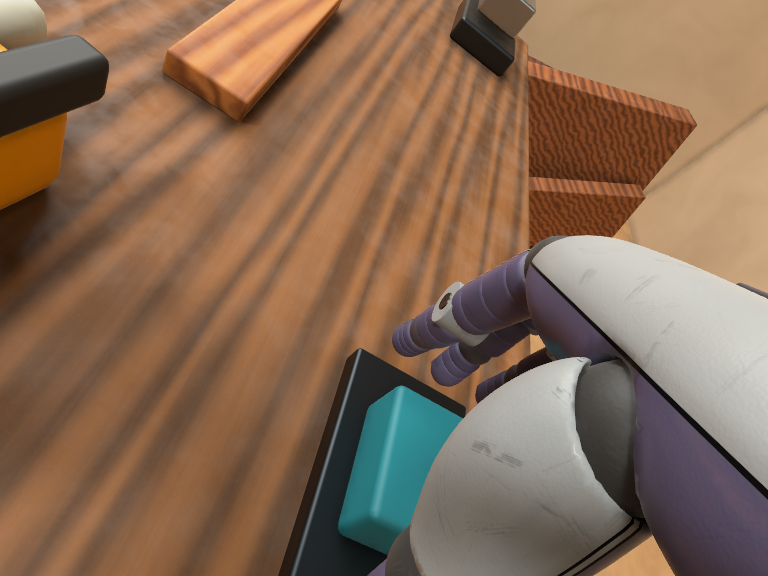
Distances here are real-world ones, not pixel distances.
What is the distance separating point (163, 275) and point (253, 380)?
10.9 centimetres

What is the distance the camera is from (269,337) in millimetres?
413

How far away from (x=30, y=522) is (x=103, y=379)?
8.8 cm

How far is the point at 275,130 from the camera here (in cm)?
56.0

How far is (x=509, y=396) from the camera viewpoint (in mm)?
86

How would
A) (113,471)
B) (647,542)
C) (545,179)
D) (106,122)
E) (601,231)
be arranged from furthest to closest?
(601,231), (545,179), (647,542), (106,122), (113,471)

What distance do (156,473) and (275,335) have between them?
0.139 metres

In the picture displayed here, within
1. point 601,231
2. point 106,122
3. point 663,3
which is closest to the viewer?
point 106,122

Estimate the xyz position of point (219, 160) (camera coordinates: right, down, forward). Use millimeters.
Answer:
(-162, -125, 489)

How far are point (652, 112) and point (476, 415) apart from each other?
220.3 centimetres

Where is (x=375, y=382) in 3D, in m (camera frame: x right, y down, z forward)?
(-0.007, 0.079, 0.416)

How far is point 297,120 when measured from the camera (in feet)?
1.944

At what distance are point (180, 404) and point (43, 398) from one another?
0.080 metres

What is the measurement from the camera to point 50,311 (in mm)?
331

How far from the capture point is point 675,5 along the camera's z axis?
2.543 m

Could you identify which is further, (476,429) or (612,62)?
(612,62)

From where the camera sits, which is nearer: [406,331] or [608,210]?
[406,331]

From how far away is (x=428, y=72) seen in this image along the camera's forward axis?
87.5 centimetres

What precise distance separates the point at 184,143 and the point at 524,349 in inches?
17.08

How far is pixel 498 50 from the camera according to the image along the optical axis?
101.8 cm

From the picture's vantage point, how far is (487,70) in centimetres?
104.6

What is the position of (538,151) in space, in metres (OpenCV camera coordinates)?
(0.647, -0.572, 2.084)

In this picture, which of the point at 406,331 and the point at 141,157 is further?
the point at 141,157
